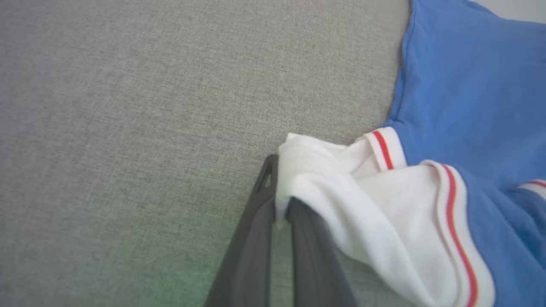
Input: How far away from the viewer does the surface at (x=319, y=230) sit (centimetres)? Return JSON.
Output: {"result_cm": 6.4}
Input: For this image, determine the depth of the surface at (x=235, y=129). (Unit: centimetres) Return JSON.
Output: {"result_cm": 12.3}
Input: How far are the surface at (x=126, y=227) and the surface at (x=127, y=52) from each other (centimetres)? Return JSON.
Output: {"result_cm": 11.4}
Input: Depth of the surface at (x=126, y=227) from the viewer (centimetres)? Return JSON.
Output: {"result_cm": 9.8}
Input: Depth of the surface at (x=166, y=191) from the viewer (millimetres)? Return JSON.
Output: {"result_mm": 106}
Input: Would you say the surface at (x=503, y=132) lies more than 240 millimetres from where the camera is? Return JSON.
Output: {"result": false}
